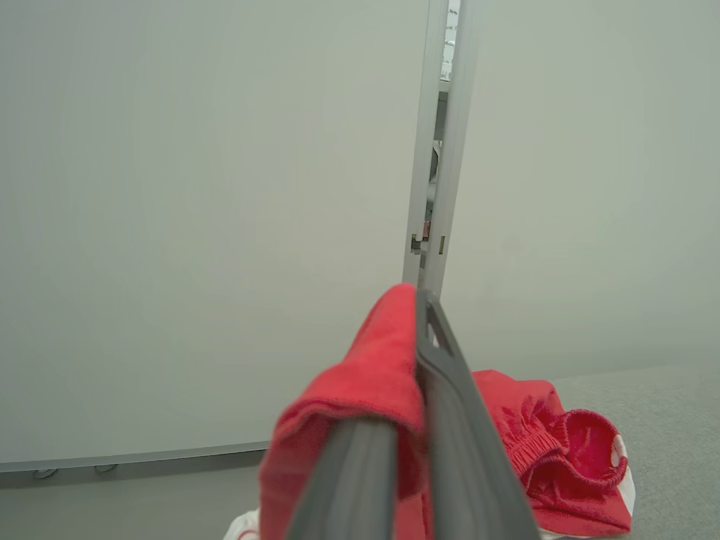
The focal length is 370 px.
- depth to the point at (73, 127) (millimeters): 521
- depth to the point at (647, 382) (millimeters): 480
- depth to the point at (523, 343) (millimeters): 774
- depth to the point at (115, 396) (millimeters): 658
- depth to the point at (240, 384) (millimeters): 691
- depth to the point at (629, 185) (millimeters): 686
